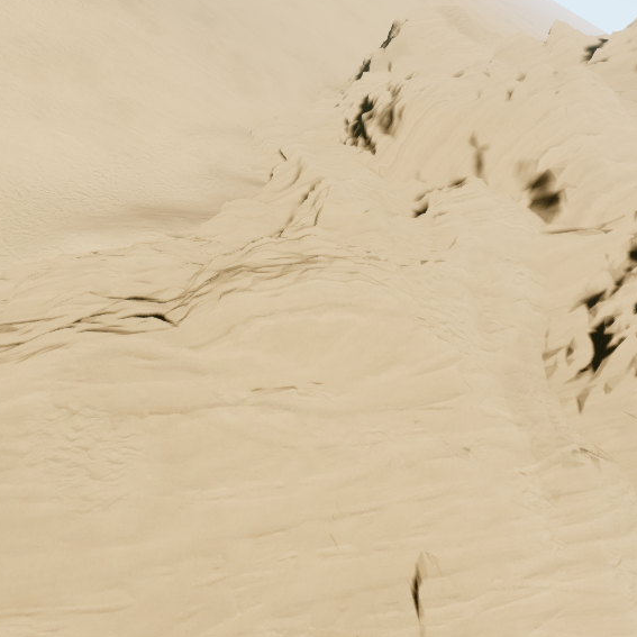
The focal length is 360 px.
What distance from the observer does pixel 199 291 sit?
14348 millimetres

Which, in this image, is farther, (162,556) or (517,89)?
(517,89)

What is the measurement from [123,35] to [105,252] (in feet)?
99.8

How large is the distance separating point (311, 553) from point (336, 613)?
10.4 ft

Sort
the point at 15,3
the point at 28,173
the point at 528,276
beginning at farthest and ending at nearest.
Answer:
the point at 15,3
the point at 28,173
the point at 528,276

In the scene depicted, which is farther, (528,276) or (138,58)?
(138,58)

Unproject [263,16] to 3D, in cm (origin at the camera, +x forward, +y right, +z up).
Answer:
(6378, -968, 5283)

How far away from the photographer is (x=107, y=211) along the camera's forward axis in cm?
2632

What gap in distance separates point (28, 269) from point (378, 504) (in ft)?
75.6

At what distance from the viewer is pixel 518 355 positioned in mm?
19043

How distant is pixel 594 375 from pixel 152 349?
21156 mm

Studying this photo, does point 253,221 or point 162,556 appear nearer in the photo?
point 162,556

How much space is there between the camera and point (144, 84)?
112ft

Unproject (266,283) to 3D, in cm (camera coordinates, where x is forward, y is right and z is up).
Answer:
(1307, -189, 126)

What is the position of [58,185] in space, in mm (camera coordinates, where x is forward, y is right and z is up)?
(26469, -19116, 9735)

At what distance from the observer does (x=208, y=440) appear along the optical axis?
1262 cm

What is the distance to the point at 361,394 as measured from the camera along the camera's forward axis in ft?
46.9

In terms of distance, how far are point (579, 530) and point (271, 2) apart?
92966 mm

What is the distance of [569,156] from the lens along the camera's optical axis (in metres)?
20.3

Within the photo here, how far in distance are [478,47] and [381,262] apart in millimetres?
44460

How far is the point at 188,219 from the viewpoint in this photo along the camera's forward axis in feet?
90.1

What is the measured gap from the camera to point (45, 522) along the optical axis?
1013 centimetres

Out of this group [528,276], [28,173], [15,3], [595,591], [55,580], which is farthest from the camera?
[15,3]
